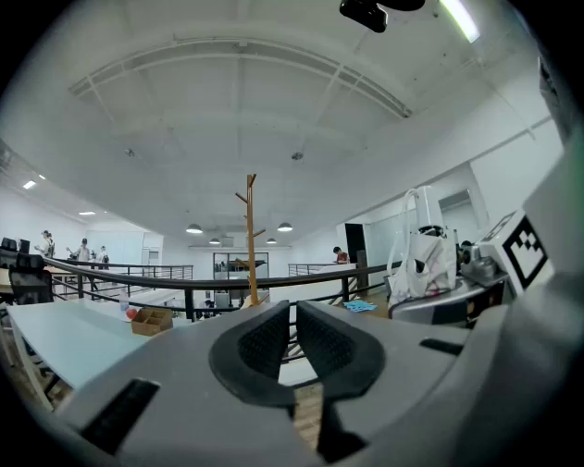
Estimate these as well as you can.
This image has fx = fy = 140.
### For the spot at <167, 209> and the coat rack at <250, 239>, whose distance to the camera is larger? Format: JSON
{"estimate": "spot at <167, 209>"}

### Less than 2 m between the lens and the spot at <254, 142>? Format: JSON
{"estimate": false}

### Is the spot at <364, 176> farther from the camera than the spot at <218, 125>, or is it the other way around? Format: JSON
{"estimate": "spot at <364, 176>"}

### Checking: how far is the spot at <273, 182> from my camera right now? Give it in m. Format: JSON
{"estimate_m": 4.1}

### Camera-to-spot at <268, 116> range? Give it in m. Format: JSON
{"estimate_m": 2.2}

### How far is the spot at <167, 209> located from the coat rack at <250, 239>? Give it in m. Format: JSON
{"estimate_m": 5.4}

